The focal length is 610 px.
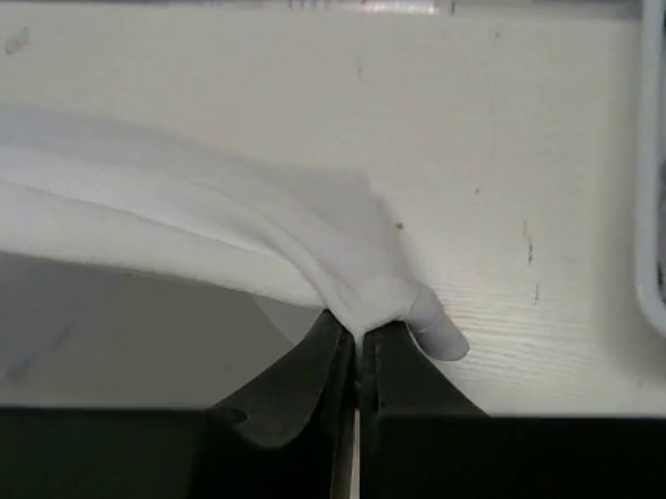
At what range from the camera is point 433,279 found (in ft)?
1.648

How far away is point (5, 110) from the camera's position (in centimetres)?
65.3

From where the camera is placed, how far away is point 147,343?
0.544 m

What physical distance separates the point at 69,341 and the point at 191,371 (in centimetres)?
12.1

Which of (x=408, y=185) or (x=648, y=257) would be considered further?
(x=408, y=185)

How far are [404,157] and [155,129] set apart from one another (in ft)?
0.807

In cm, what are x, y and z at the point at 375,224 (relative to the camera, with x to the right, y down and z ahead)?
(3.8, -2.2, 52.6)

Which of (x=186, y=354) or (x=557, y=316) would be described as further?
(x=186, y=354)

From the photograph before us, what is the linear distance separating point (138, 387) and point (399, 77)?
357 millimetres

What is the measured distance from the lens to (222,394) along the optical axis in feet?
1.689

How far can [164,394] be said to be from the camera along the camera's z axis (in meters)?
0.527

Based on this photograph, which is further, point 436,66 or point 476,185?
point 436,66

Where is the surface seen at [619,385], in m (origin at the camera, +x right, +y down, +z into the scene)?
(0.217, 0.103, 0.446)

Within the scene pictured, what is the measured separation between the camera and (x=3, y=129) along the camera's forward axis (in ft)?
2.123

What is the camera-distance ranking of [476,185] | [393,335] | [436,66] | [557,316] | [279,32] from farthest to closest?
[279,32] > [436,66] > [476,185] > [557,316] > [393,335]

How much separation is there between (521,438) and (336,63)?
582 mm

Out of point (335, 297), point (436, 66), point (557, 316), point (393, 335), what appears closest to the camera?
point (393, 335)

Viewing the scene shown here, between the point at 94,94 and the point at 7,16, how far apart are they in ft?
0.539

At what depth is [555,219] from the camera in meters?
0.492

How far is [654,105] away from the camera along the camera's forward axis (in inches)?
15.65

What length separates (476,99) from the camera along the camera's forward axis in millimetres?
540

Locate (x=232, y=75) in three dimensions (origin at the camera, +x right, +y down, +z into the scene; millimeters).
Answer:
(-97, -169, 605)

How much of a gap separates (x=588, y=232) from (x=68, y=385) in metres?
0.460
